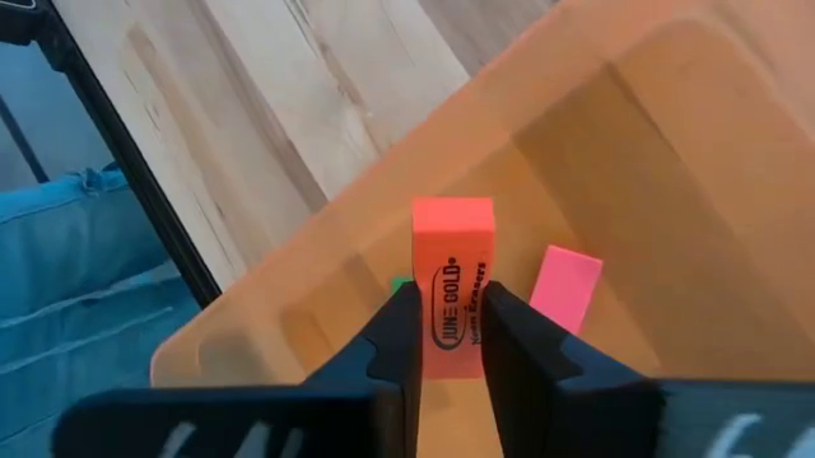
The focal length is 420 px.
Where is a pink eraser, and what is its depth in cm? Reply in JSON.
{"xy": [564, 289], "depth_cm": 15.8}
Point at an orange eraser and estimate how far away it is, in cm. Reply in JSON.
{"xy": [453, 283], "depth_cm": 9.3}
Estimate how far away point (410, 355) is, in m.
0.069
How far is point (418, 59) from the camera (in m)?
0.175
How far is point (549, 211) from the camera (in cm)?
16.4
